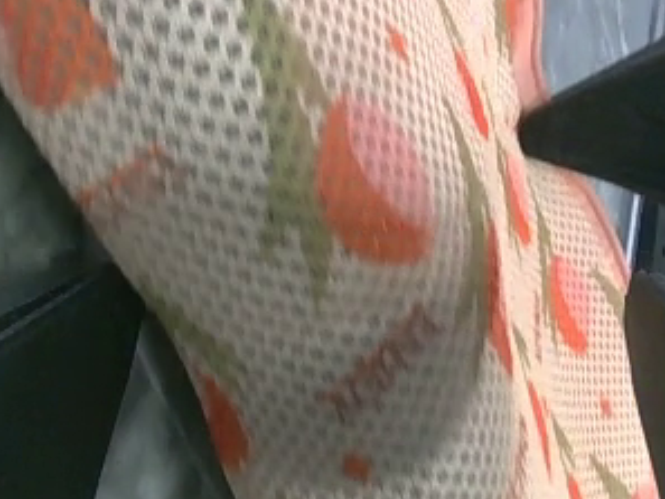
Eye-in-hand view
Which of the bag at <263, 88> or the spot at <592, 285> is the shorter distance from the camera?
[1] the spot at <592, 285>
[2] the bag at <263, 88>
2
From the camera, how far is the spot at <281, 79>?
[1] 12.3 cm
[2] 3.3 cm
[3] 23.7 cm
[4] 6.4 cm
1
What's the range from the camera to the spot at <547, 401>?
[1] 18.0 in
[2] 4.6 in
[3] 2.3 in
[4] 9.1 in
4
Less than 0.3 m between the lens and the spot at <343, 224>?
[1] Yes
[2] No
1
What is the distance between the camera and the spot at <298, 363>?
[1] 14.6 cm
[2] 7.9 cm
1
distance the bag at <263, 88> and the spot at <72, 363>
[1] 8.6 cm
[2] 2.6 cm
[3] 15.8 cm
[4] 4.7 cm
4
